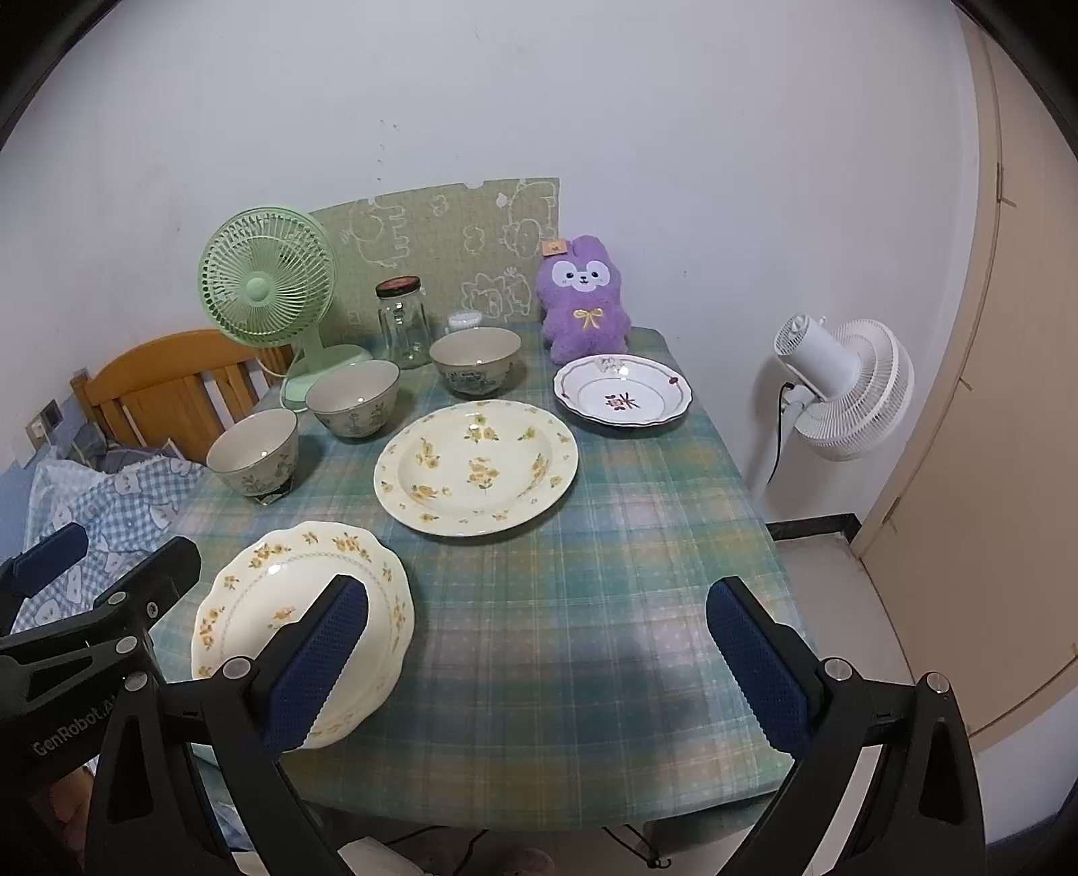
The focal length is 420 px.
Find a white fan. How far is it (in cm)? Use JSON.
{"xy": [855, 375], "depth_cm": 56.7}
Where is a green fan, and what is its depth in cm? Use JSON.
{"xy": [267, 271], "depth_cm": 42.0}
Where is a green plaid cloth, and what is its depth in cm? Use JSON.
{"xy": [566, 691], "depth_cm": 26.3}
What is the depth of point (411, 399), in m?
0.57
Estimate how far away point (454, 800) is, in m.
0.20
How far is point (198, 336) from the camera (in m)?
0.66
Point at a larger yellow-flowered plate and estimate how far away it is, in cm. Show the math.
Location: (473, 466)
Opposite edges: (375, 489), (576, 447)
Apparent span = √((576 - 375)² + (489 - 447)²) = 205 px
Real span ≈ 20.4 cm
Depth = focal length × real span / apparent span = 420 × 20.4 / 205 = 41.8 cm
